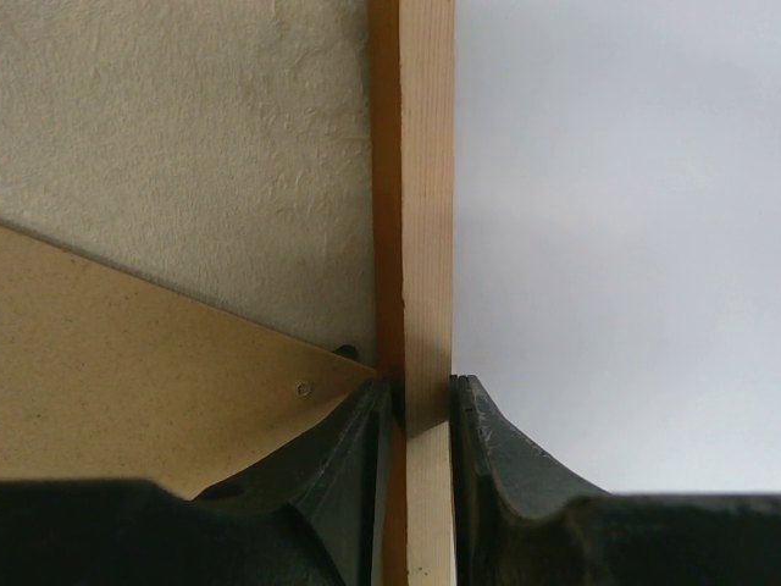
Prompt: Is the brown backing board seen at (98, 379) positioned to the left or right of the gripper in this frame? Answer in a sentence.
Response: The brown backing board seen at (98, 379) lies to the gripper's left.

